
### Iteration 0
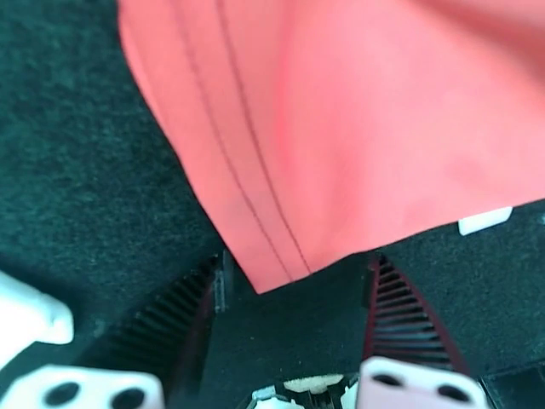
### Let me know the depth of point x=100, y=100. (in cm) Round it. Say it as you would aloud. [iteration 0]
Nine centimetres.

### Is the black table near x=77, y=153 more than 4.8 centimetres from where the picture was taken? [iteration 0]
Yes.


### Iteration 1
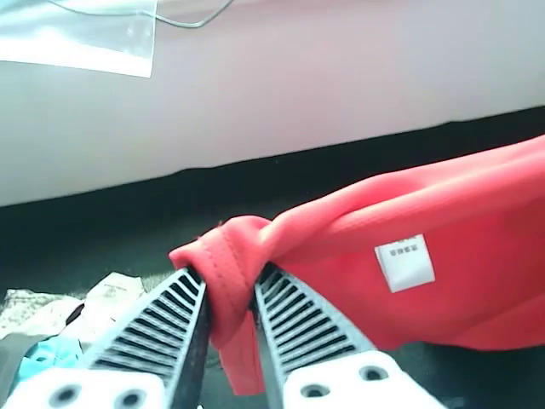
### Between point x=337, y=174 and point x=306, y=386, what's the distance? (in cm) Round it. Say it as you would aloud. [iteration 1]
Fifty-two centimetres.

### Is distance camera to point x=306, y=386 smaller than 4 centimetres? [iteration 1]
No.

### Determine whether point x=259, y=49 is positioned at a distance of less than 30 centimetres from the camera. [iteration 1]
No.

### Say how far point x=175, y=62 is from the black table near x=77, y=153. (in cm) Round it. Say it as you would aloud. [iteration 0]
Four centimetres.

